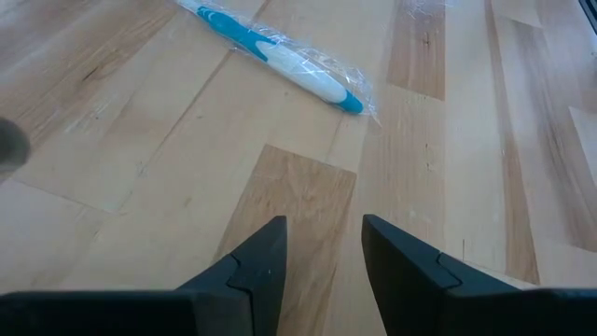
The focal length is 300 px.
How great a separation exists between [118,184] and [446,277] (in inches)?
4.81

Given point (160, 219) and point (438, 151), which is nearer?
point (160, 219)

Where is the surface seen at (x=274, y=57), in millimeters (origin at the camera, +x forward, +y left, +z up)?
(171, 15, 64)

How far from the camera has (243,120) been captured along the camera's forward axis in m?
0.15

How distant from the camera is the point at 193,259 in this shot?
0.11 metres

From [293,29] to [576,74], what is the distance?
21.8cm

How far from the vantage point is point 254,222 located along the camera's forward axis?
0.403ft

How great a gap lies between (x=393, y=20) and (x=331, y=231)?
0.18 meters

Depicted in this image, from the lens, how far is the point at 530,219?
14.6cm

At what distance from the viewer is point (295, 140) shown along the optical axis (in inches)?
5.89

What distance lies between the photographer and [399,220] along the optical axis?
134 mm

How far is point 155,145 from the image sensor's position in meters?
0.14

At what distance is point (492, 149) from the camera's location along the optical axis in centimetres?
16.8

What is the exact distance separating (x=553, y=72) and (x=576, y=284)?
0.558ft

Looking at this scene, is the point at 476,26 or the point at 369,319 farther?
the point at 476,26

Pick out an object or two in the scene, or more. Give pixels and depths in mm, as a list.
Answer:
- wrapped blue-and-white toothbrush (280,53): 171 mm

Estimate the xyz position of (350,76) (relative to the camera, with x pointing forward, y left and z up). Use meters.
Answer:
(0.183, -0.030, 0.058)
